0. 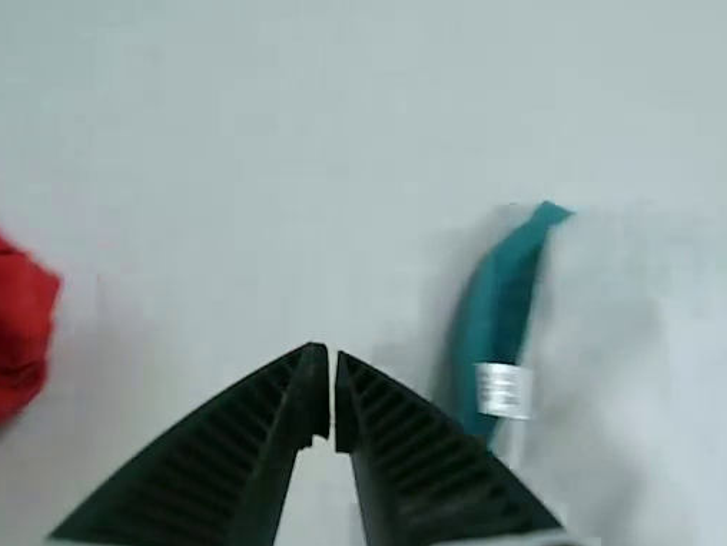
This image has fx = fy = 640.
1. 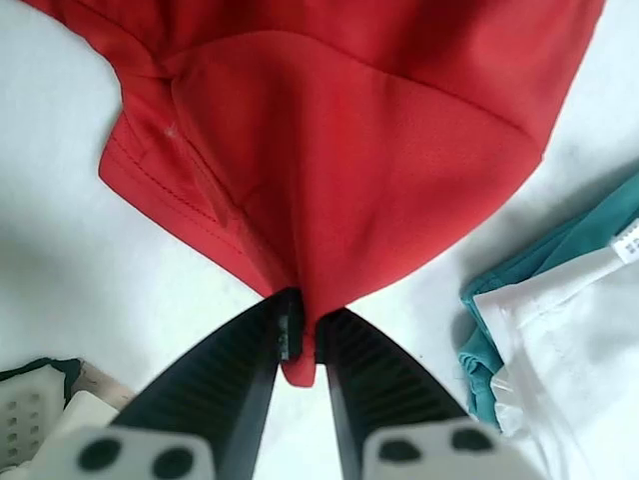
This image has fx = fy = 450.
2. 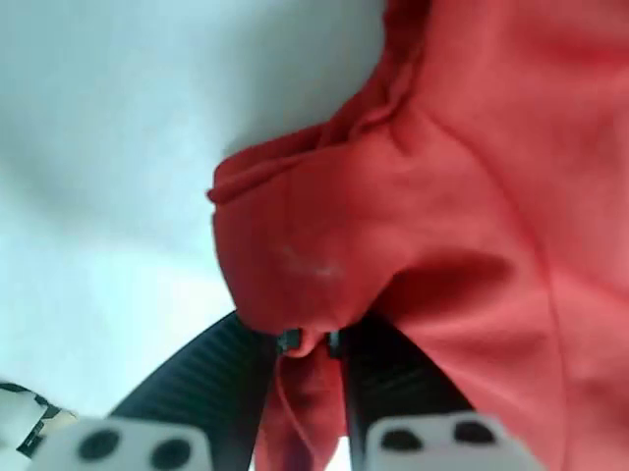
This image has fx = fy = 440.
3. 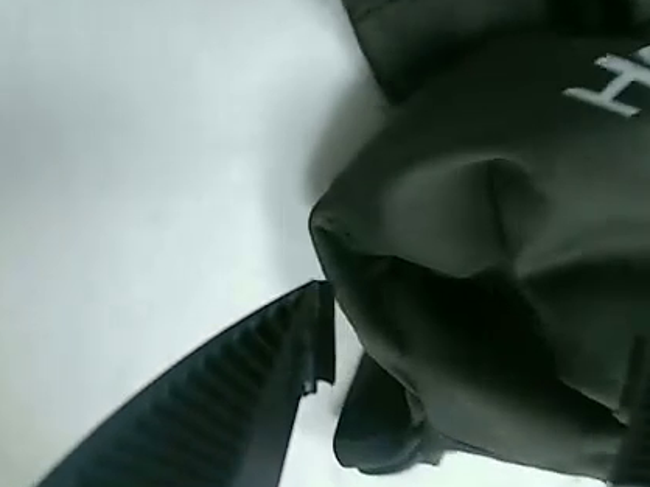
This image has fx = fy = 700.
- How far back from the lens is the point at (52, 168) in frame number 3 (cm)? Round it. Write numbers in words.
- Twenty-one centimetres
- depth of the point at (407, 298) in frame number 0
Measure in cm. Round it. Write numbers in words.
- Twenty-three centimetres
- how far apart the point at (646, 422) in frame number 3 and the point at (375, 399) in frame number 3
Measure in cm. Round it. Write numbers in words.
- Fourteen centimetres
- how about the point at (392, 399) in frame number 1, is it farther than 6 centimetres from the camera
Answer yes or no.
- Yes
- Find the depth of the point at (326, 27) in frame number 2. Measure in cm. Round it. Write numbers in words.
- Eight centimetres
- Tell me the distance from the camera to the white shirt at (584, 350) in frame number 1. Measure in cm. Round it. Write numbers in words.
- Eighteen centimetres
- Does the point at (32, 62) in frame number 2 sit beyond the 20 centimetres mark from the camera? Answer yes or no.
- No
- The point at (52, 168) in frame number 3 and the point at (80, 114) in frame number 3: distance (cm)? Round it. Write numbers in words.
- Two centimetres
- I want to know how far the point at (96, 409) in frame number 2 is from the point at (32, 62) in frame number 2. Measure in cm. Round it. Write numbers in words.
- Twelve centimetres
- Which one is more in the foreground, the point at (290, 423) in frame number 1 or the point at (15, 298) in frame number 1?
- The point at (15, 298) in frame number 1
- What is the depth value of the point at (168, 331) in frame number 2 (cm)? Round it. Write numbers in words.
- Thirteen centimetres
